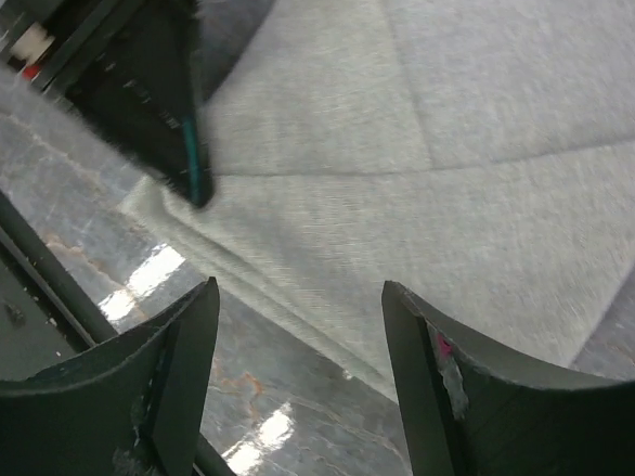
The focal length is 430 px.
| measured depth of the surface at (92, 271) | 239 mm. |
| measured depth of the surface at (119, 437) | 71 mm. |
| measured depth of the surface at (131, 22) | 158 mm. |
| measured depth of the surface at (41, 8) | 134 mm. |
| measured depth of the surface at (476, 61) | 243 mm. |
